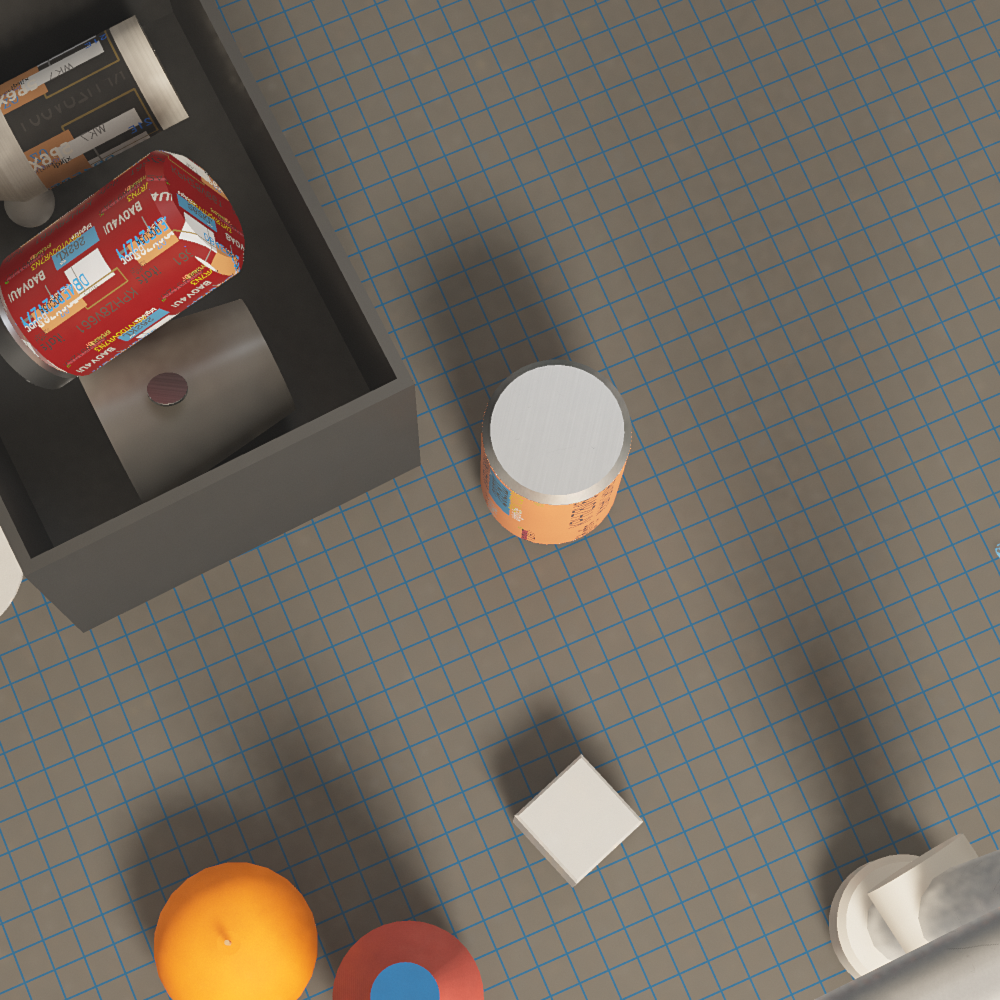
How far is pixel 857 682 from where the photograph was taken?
1.236 meters

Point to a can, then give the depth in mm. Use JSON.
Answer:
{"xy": [553, 450], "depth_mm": 1147}

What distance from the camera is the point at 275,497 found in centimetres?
116.4

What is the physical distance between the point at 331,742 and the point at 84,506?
18.3 cm

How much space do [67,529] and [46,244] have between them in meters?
0.187

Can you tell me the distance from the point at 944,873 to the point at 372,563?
36.1 centimetres

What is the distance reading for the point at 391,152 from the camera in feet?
4.245

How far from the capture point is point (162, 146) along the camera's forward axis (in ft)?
4.230

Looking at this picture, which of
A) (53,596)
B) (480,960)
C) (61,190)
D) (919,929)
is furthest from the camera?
(61,190)

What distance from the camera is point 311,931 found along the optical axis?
115.6cm

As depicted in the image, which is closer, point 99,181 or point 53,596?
point 53,596

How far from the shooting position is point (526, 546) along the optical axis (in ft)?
4.097

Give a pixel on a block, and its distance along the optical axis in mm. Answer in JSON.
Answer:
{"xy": [577, 820], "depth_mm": 1173}

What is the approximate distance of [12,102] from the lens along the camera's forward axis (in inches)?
47.44

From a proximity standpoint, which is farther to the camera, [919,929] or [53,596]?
[53,596]

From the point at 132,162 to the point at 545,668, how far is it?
36.0cm

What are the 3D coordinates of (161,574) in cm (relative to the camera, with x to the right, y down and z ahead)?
(-17.4, 3.8, 119.8)

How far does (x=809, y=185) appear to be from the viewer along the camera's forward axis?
1294 millimetres

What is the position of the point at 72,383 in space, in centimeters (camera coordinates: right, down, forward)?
(-23.1, -6.3, 126.0)
